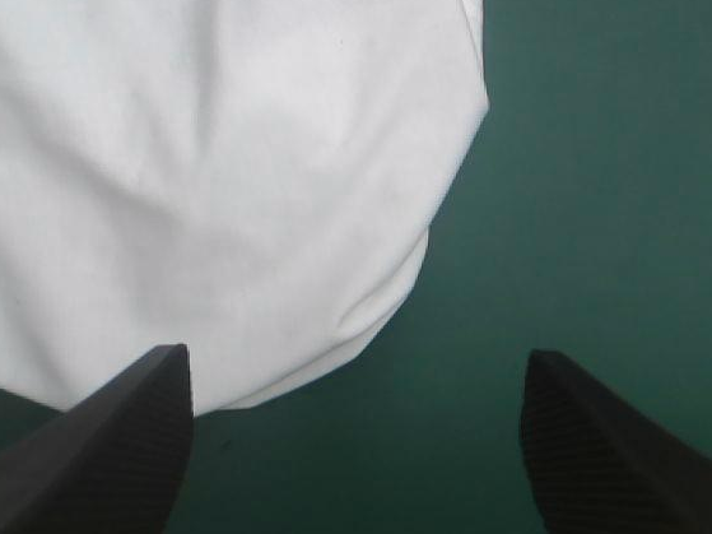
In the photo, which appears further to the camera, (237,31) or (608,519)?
(237,31)

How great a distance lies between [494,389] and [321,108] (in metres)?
0.15

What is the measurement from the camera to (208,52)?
10.56 inches

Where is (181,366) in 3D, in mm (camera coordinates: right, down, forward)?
(-31, 18, 114)

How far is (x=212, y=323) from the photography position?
0.27 meters

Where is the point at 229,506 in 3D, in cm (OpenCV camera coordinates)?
(-5.5, 10.5, 28.5)

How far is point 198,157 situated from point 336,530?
0.576 feet

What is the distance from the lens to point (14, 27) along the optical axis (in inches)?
10.39

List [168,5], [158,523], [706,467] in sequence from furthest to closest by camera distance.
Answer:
[168,5] → [158,523] → [706,467]

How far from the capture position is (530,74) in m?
0.28

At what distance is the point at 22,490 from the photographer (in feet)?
0.24

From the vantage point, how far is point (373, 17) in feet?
0.88

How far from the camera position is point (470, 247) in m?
0.28

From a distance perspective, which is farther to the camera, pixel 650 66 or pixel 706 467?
pixel 650 66

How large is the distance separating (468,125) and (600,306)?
0.334 ft

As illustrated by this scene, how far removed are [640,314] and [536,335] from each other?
0.05 m

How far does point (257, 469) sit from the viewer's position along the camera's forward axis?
0.28m

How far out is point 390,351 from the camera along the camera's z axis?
0.28 meters

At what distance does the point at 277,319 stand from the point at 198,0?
14.1 centimetres

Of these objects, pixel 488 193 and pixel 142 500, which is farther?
pixel 488 193

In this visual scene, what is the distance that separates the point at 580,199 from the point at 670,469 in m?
0.22

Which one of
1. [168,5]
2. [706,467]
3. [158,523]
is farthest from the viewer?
[168,5]

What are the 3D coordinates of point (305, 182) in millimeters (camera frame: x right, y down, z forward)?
(-22, -36, 264)
